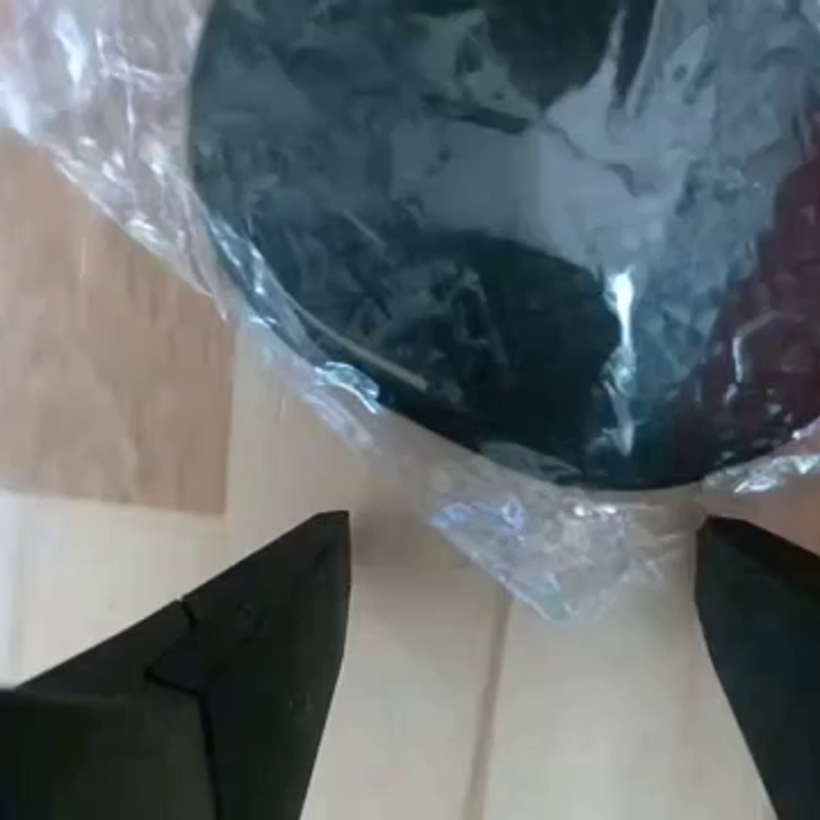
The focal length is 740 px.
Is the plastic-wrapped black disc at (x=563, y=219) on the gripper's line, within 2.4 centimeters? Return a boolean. False
